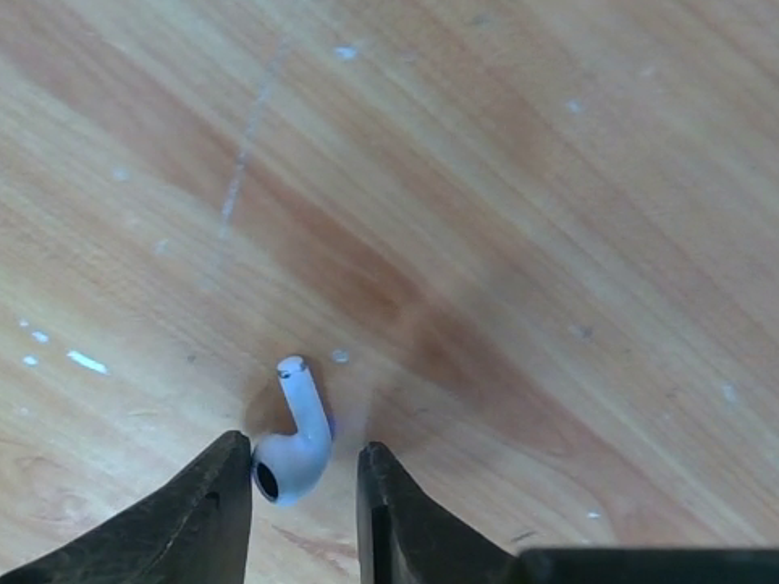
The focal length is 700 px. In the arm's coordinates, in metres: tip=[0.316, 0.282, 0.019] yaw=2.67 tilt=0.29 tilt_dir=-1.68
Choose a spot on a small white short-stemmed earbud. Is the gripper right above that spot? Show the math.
Small white short-stemmed earbud: pixel (291, 457)
Where the gripper would land: (301, 447)
Error right in the image ≈ -0.002 m
Error up in the image ≈ -0.001 m
Image right, in the arm's axes = (cos(yaw), sin(yaw)) = (cos(2.67), sin(2.67)) = (-0.891, 0.454)
Image up, in the arm's axes = (-sin(yaw), cos(yaw)) = (-0.454, -0.891)
Move = error right × image right + error up × image up = -0.002 × (-0.891, 0.454) + (-0.001) × (-0.454, -0.891) = (0.002, 0.000) m
Goal = tip + move = (0.316, 0.282) + (0.002, 0.000) = (0.318, 0.282) m
Length of the move = √(0.002² + 0.000²) = 0.002 m
Lined up (within 0.02 m)? 0.002 < 0.02, so yes
